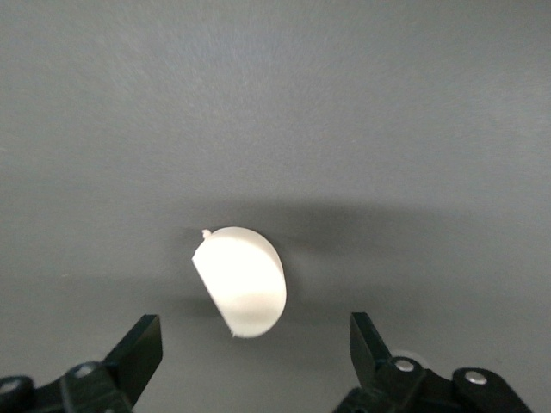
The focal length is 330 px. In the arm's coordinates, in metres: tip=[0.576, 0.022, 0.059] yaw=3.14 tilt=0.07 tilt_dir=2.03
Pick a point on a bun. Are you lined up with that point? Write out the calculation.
Bun: at (244, 280)
Spot straight below the gripper: (258, 308)
Gap right in the image ≈ -0.007 m
Gap up in the image ≈ 0.017 m
Image right, in the arm's axes = (cos(yaw), sin(yaw)) = (cos(3.14), sin(3.14)) = (-1.000, 0.002)
Image up, in the arm's axes = (-sin(yaw), cos(yaw)) = (-0.002, -1.000)
Move = gap right × image right + gap up × image up = -0.007 × (-1.000, 0.002) + 0.017 × (-0.002, -1.000) = (0.007, -0.017) m
Target = tip + move = (0.576, 0.022) + (0.007, -0.017) = (0.583, 0.005) m
Distance to move = √(0.007² + (-0.017)²) = 0.018 m
Lined up (within 0.02 m)? 0.018 < 0.02, so yes
